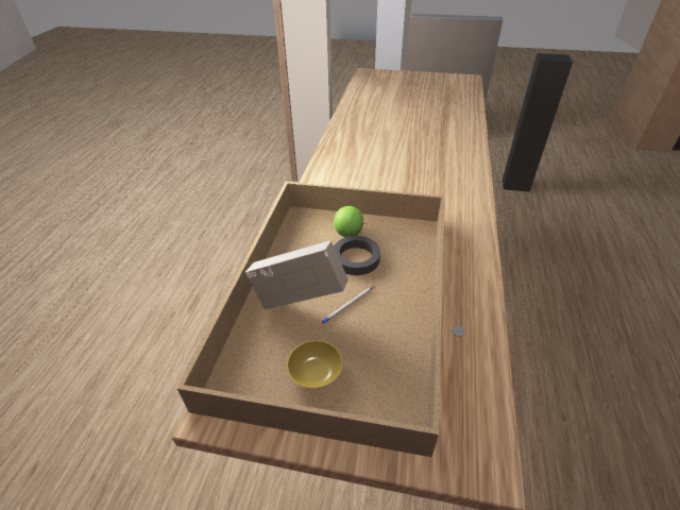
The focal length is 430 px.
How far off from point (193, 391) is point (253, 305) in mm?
253

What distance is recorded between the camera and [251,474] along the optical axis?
1377mm

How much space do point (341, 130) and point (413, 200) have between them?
0.540 meters

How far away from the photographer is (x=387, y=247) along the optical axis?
1024 millimetres

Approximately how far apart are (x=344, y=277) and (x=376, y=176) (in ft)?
1.710

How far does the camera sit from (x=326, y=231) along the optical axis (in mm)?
1072

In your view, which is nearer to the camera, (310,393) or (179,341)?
(310,393)

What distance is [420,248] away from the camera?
1.019 m

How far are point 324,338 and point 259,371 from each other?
135mm

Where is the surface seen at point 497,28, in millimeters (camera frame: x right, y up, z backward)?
(917, 1318, -2522)

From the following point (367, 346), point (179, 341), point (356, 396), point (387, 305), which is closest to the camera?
point (356, 396)

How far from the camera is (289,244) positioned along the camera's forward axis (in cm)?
103.5

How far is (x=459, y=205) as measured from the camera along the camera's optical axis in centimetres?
114.8

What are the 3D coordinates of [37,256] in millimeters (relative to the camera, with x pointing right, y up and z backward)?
(-1509, -8, -2167)

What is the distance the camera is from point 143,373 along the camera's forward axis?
5.437 ft

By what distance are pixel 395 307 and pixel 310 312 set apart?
0.173 meters

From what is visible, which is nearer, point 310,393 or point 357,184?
point 310,393

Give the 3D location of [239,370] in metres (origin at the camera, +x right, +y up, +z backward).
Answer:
(-0.180, -0.207, -0.779)

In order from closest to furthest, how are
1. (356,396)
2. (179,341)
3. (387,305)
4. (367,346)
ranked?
(356,396)
(367,346)
(387,305)
(179,341)

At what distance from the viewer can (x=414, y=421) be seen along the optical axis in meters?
0.704

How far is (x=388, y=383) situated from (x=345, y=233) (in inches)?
15.02

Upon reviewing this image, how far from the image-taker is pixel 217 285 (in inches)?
78.75

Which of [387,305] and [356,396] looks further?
[387,305]
